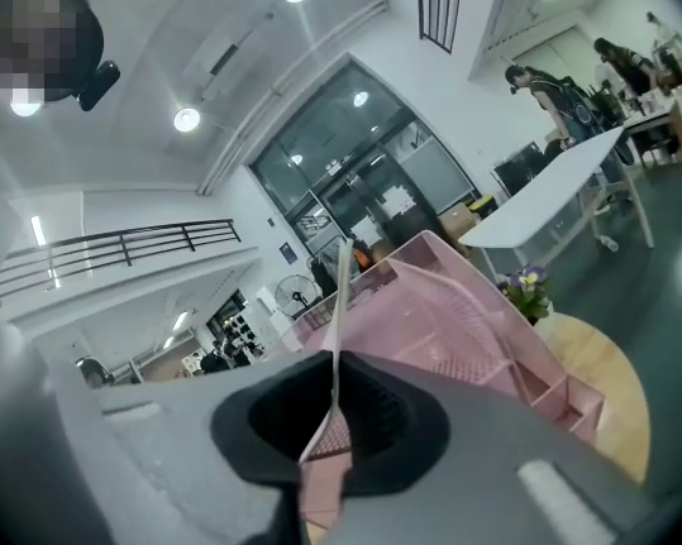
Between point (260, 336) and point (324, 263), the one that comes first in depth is point (324, 263).
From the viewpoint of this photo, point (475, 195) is 2.82 m away.
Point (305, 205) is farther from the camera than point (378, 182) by 0.57 m.
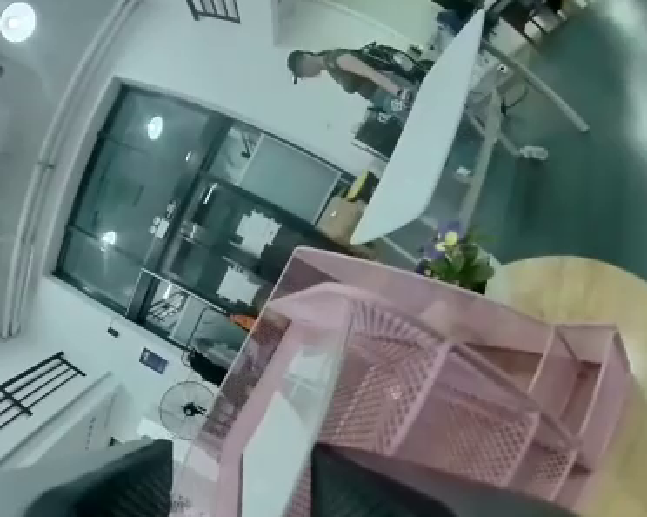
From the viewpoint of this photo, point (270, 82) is 3.26 m away.
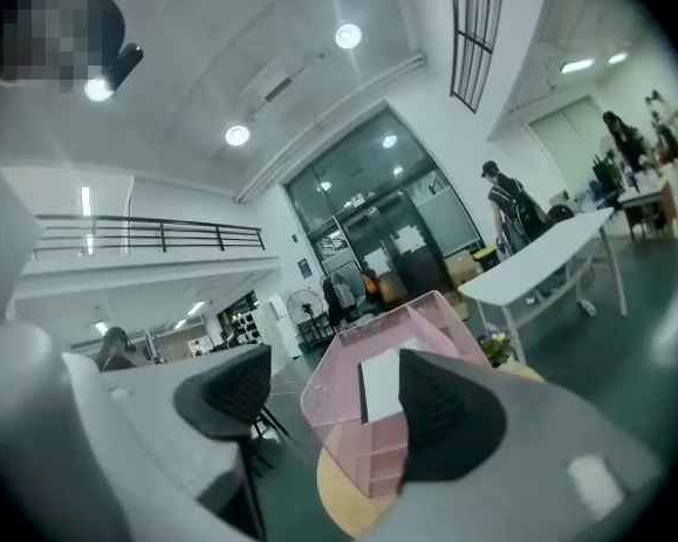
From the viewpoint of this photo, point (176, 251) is 2.57 m away.
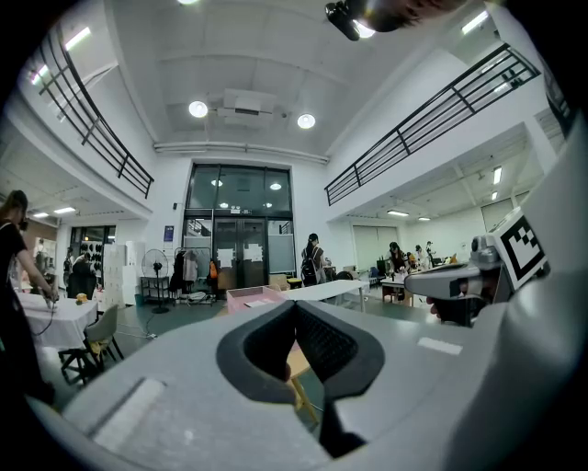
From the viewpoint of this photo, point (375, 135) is 2.76 m away.
